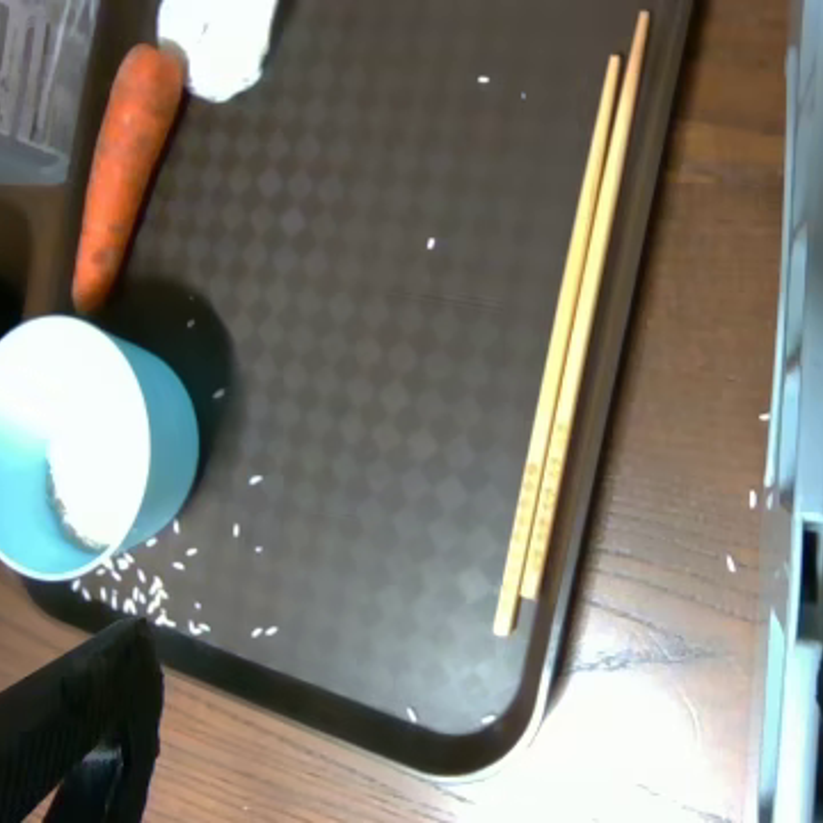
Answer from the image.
How far do you have to raise or lower the gripper, in its own frame, to point straight at the carrot at <145, 99>? Reply in plain English.

In the eye-in-hand camera, the up/down gap between the gripper's aim and the carrot at <145, 99> is 5.9 cm up.

fingers to the small cup at <69, 387> how far
Reply in plain English.

Distance from the claw tips to the small cup at <69, 387> is estimated at 35.3 cm.

Would lining up on the carrot at <145, 99> mean heading right? True or false?

false

What's the along-axis gap between the gripper tips and the carrot at <145, 99>? Reply in plain English.

The gripper's remaining advance to be level with the carrot at <145, 99> is 31.0 cm.

